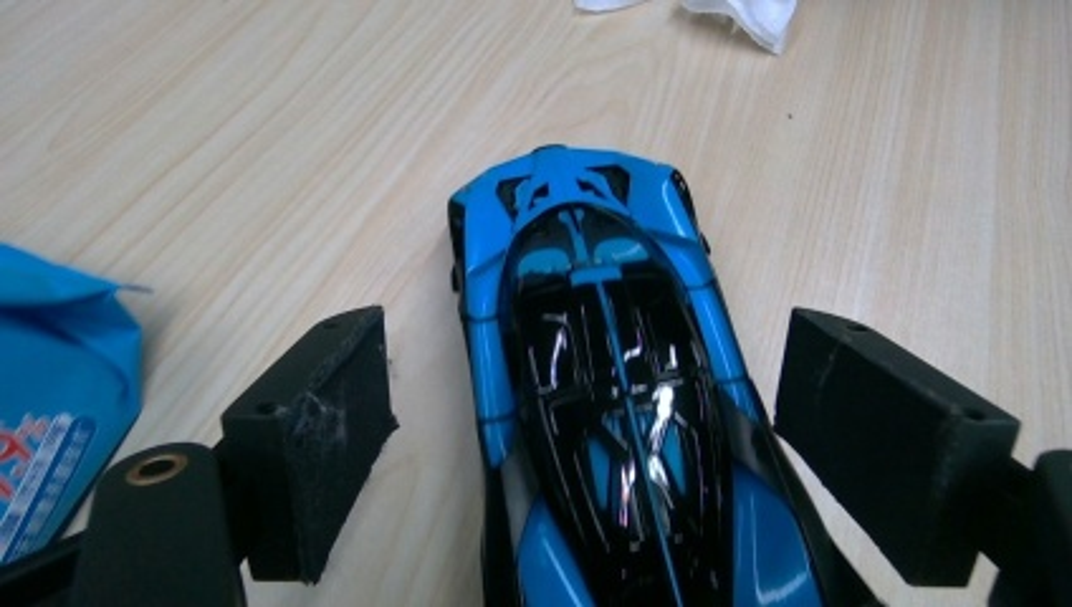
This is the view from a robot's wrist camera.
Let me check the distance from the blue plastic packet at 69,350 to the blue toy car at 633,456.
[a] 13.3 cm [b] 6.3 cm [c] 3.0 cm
[a] 13.3 cm
